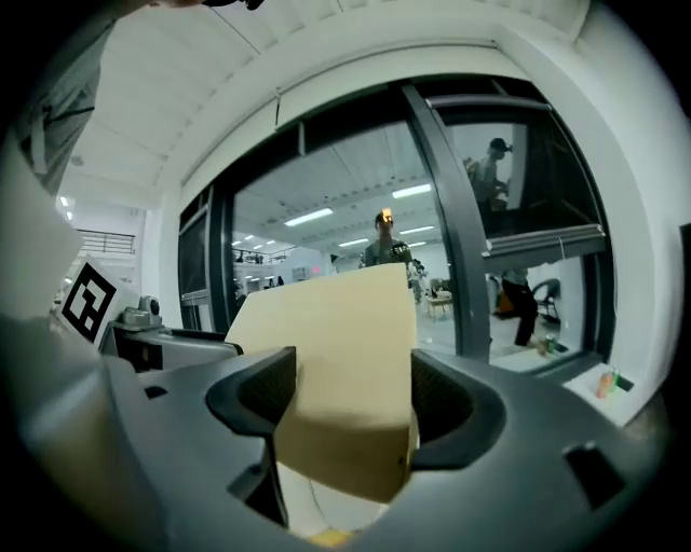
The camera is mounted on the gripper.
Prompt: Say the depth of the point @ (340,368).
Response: 0.083 m

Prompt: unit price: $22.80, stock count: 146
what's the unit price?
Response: $22.80

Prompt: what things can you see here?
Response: a gripper, a pale yellow object, a black and white square marker, dark-framed windows, ceiling lights and people.

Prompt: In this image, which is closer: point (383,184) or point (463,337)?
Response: point (463,337)

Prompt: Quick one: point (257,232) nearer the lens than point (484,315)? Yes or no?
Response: no

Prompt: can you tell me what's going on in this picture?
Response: a gripper is holding a pale yellow object in front of a dark-framed window, with a bright indoor space and people visible in the glass.

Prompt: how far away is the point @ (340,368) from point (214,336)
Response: 0.208 m

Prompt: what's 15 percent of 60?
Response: it's 9

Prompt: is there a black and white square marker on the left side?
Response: yes, there is

